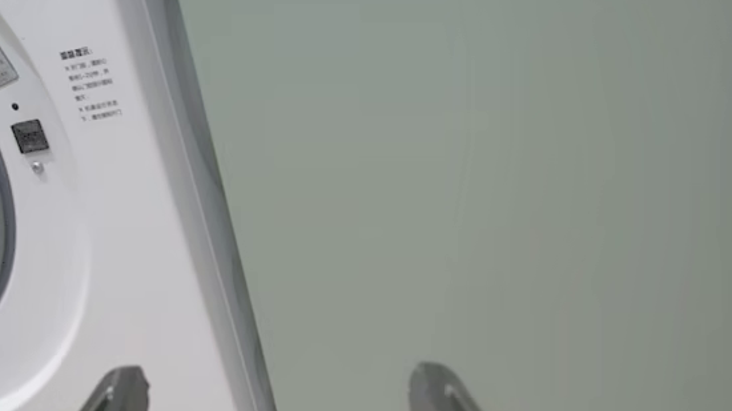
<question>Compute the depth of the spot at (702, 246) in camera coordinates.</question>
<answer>21.5 in</answer>
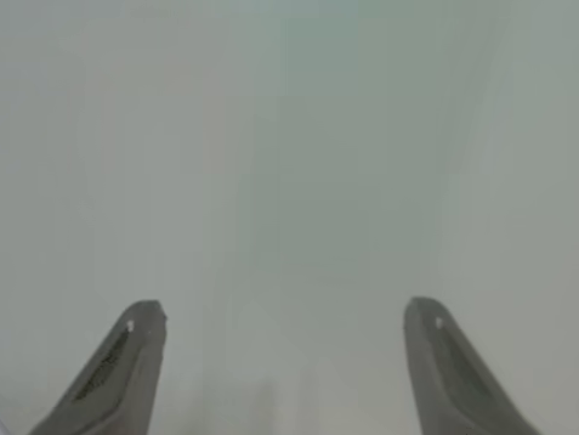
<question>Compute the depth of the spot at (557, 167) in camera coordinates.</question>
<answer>10.0 in</answer>
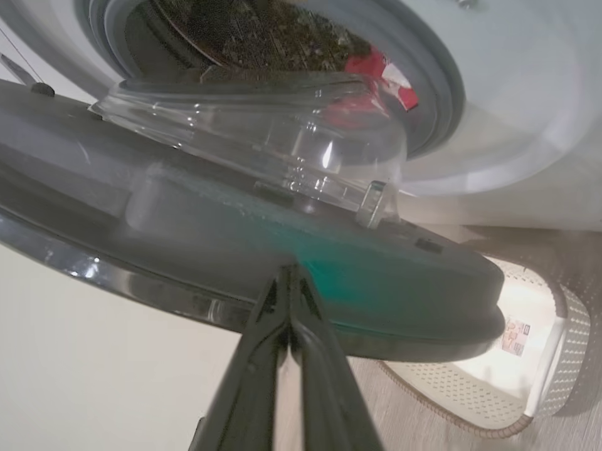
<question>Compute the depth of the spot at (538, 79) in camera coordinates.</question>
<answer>8.4 in</answer>
